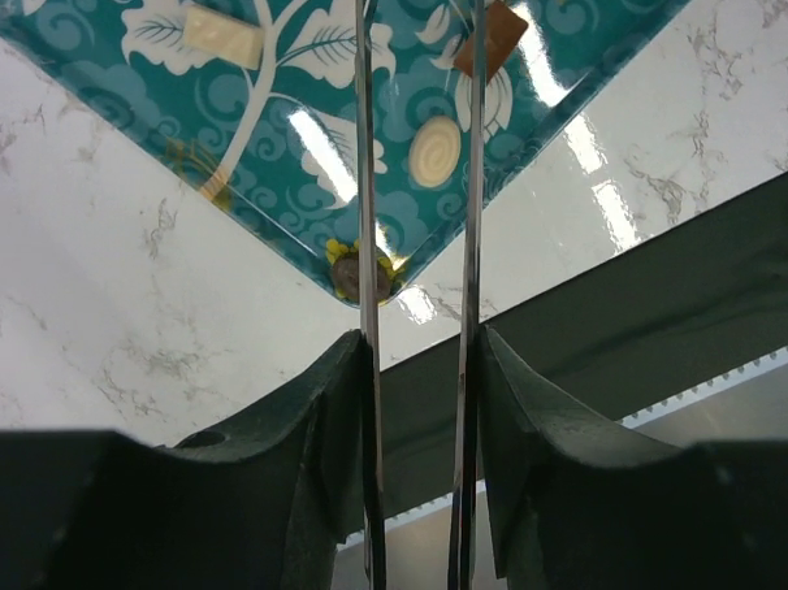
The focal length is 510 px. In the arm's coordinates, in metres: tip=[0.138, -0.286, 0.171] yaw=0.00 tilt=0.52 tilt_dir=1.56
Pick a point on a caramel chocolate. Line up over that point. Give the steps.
Caramel chocolate: at (507, 27)
Going straight down, the gripper lands at: (418, 216)
Error right in the image ≈ 0.043 m
Error up in the image ≈ 0.097 m
Image right, in the arm's axes = (cos(yaw), sin(yaw)) = (cos(0.00), sin(0.00)) = (1.000, 0.000)
Image up, in the arm's axes = (-sin(yaw), cos(yaw)) = (0.000, 1.000)
Move = error right * image right + error up * image up = 0.043 * (1.000, 0.000) + 0.097 * (0.000, 1.000) = (0.043, 0.097) m
New position = tip + move = (0.138, -0.286) + (0.043, 0.097) = (0.181, -0.189) m
Length of the move = sqrt(0.043^2 + 0.097^2) = 0.106 m
Already lined up (within 0.02 m)? 0.106 >= 0.02, so no
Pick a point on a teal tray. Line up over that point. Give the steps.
Teal tray: at (269, 131)
Going straight down, the gripper lands at: (418, 216)
Error right in the image ≈ -0.081 m
Error up in the image ≈ 0.048 m
Image right, in the arm's axes = (cos(yaw), sin(yaw)) = (cos(0.00), sin(0.00)) = (1.000, 0.000)
Image up, in the arm's axes = (-sin(yaw), cos(yaw)) = (0.000, 1.000)
Move = error right * image right + error up * image up = -0.081 * (1.000, 0.000) + 0.048 * (0.000, 1.000) = (-0.081, 0.048) m
New position = tip + move = (0.138, -0.286) + (-0.081, 0.048) = (0.057, -0.238) m
Length of the move = sqrt((-0.081)^2 + 0.048^2) = 0.094 m
Already lined up (within 0.02 m)? 0.094 >= 0.02, so no
